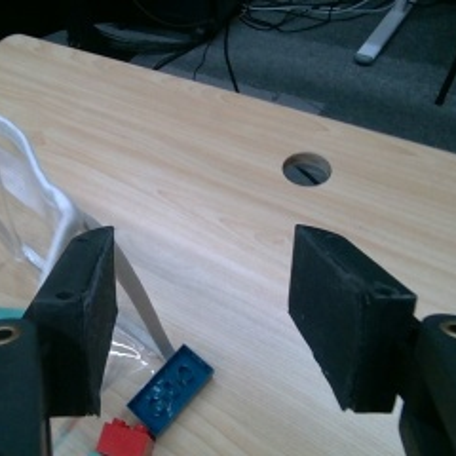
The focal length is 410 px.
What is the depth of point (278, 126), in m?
0.48
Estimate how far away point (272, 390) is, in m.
0.31
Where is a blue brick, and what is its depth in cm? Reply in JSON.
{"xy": [175, 377], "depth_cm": 31.4}
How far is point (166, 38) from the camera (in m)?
1.77
